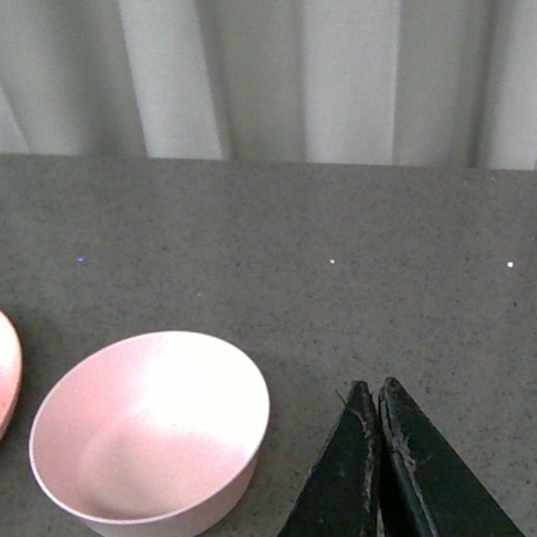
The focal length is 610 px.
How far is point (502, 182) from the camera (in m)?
0.628
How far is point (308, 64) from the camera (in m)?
0.601
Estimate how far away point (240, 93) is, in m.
0.645
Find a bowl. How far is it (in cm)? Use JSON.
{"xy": [148, 435], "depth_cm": 35.6}
